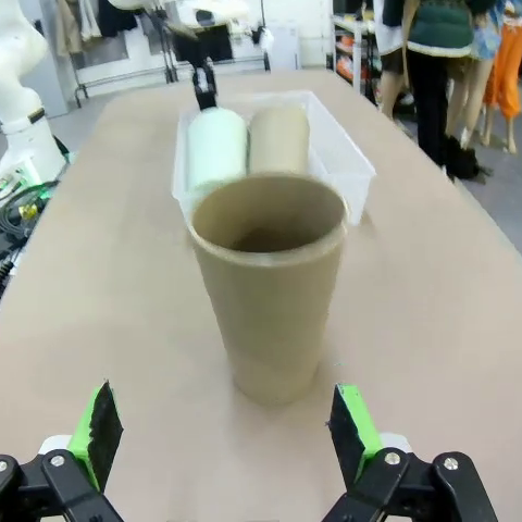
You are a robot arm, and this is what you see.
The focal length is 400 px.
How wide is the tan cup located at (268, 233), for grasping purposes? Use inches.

roughly 2.8 inches

